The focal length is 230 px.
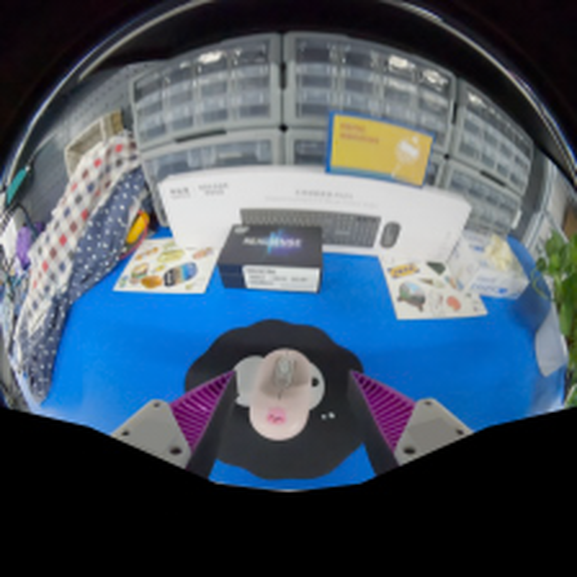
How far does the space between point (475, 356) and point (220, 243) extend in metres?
0.477

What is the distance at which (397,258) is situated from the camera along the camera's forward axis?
0.379 m

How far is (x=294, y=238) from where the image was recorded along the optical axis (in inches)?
13.00

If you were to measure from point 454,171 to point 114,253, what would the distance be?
2.250ft

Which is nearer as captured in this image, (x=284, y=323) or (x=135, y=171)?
(x=284, y=323)

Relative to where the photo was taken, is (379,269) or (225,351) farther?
(379,269)

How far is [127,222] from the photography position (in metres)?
0.361

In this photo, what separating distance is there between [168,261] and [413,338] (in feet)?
1.417

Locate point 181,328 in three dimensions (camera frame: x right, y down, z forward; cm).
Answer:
(-15.2, 5.7, 29.0)

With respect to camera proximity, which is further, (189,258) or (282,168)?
(189,258)

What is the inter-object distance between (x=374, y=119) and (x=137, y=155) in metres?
0.489

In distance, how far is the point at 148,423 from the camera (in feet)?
0.236

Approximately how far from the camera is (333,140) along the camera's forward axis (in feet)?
0.801

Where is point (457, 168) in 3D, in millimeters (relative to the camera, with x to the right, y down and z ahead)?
(313, -222, 281)

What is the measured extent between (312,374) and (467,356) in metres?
0.242

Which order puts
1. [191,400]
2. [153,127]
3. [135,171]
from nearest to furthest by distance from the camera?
1. [191,400]
2. [153,127]
3. [135,171]

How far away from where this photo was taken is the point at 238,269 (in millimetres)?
303

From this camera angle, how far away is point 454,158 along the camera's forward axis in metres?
0.267

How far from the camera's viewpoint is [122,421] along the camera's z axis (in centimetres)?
18.8

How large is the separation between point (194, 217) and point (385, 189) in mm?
311

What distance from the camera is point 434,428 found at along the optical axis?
6.6cm

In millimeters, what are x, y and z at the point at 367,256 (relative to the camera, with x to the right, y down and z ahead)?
(139, -56, 385)

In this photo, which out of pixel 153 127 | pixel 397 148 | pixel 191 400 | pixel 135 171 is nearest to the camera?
pixel 191 400
